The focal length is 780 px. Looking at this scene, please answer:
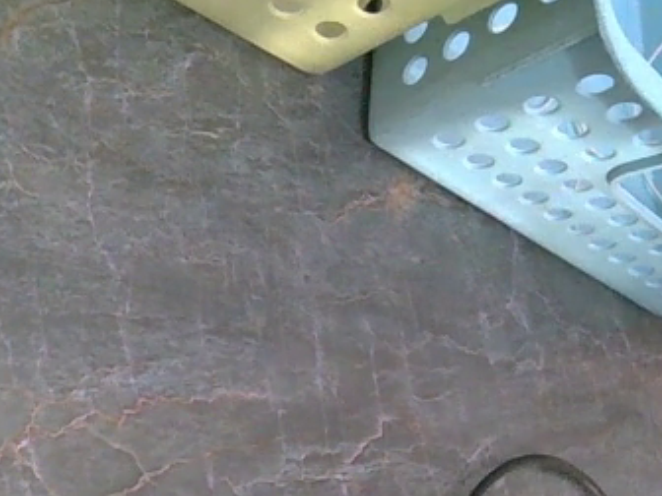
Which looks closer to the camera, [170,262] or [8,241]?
[8,241]

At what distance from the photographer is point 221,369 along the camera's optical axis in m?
0.183

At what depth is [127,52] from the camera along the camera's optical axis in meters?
0.189

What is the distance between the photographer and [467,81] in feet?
0.684

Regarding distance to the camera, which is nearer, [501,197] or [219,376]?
[219,376]

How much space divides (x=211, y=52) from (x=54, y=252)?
0.075 metres

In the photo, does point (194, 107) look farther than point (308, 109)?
No

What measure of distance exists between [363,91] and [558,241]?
3.71 inches

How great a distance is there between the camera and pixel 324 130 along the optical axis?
23.0 cm

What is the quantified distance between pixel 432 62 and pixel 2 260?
0.128m

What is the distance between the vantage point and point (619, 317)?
0.330 m

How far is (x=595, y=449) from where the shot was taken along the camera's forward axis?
0.957 ft

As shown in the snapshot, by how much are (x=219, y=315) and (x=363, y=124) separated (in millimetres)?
87

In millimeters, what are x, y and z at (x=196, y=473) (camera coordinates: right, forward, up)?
(-31, 171, -51)

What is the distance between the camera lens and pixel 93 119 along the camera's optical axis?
17.7 cm

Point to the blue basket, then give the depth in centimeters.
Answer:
(550, 170), 23.9 centimeters

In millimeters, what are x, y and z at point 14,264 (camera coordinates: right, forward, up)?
(-64, 155, -3)

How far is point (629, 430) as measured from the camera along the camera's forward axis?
1.026ft
